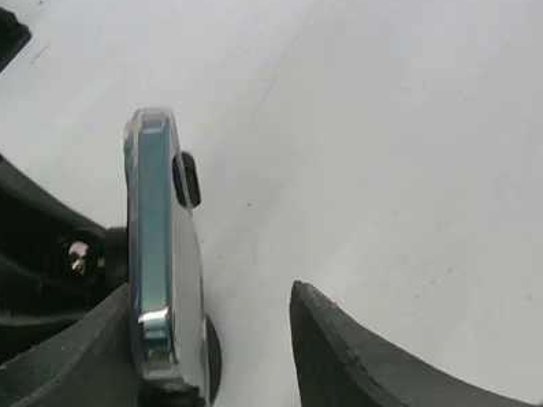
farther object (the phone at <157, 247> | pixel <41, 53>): pixel <41, 53>
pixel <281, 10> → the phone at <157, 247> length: 0.426 m
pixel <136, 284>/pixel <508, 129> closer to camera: pixel <136, 284>
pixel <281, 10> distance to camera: 0.506 m
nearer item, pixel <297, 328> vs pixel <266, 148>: pixel <297, 328>
